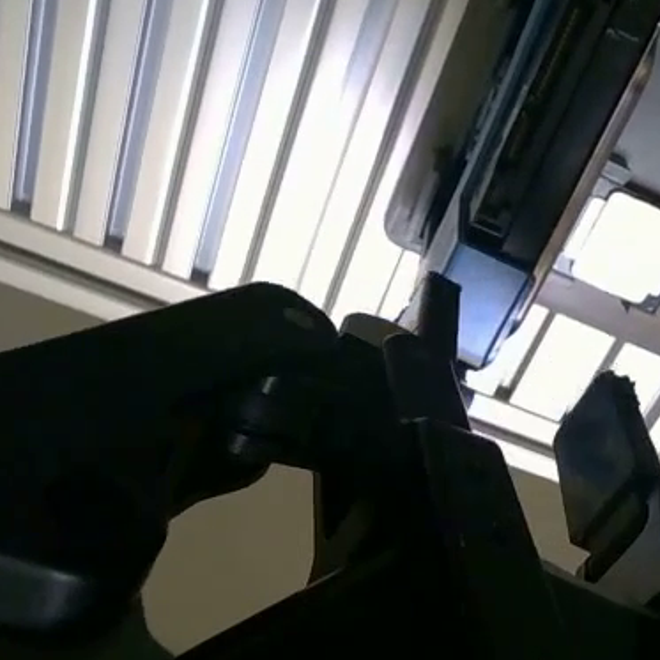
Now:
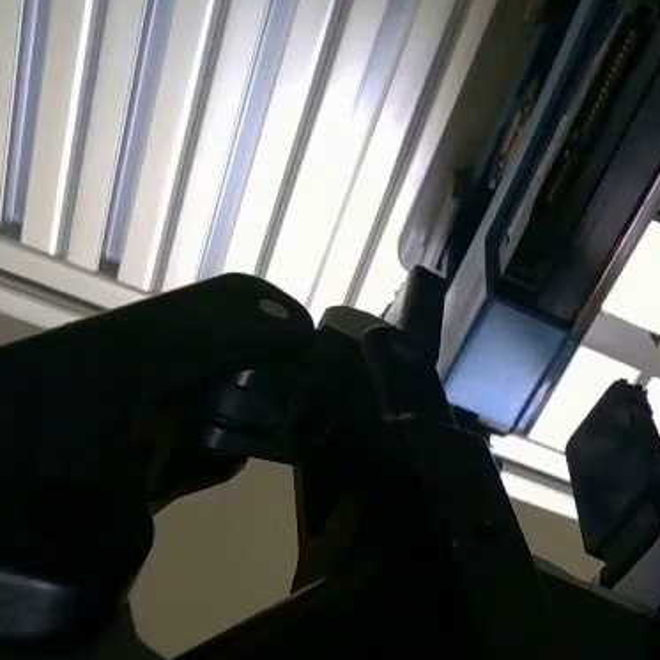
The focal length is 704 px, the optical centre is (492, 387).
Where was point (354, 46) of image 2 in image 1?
[341, 33]
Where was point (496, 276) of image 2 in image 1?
[466, 226]
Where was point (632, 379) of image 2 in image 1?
[606, 345]
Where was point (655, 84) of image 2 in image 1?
[597, 53]
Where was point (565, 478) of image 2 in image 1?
[542, 444]
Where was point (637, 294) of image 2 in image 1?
[609, 263]
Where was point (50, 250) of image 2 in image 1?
[58, 226]
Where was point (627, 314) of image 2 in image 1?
[599, 283]
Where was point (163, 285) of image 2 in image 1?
[164, 260]
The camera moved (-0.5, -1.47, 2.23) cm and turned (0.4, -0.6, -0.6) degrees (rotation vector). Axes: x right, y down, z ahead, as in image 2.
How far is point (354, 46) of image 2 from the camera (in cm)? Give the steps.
Same point in image 1: (341, 33)
Lens distortion: small
Corrected for the turn = (341, 33) rotated by (-0.4, 0.6, 0.6) degrees = (353, 38)
Parallax in y = 38 - 46 = -8 px, too small to triangulate
Depth by eye ≈ 26.7 cm
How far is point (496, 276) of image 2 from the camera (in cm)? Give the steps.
Same point in image 1: (466, 226)
Lens distortion: small
Corrected for the turn = (466, 226) rotated by (-0.4, 0.6, 0.6) degrees = (475, 231)
Parallax in y = 231 - 276 = -45 px
Pixels from centre = 231 - 387 = -156 px
Depth = (focal length * move down - pixels from centre * move ahead) / parallax = (704 * (-1.47) - (-156) * 2.23) / (-45) = (-1034.88 - (-347.88)) / (-45) = -687 / (-45) = 15.3 cm
